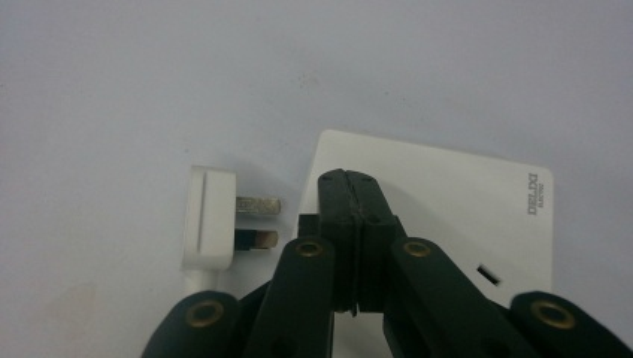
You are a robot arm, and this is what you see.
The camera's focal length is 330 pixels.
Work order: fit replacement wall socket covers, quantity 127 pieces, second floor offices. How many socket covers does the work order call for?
127 pieces
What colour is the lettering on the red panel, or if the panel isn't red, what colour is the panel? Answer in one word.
White
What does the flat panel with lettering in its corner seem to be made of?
It seems to be made of smooth plastic.
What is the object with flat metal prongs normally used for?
Connecting to a power outlet
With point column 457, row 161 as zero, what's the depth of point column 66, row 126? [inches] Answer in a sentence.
Point column 66, row 126 is more remote from the camera than point column 457, row 161 by 1.9 inches.
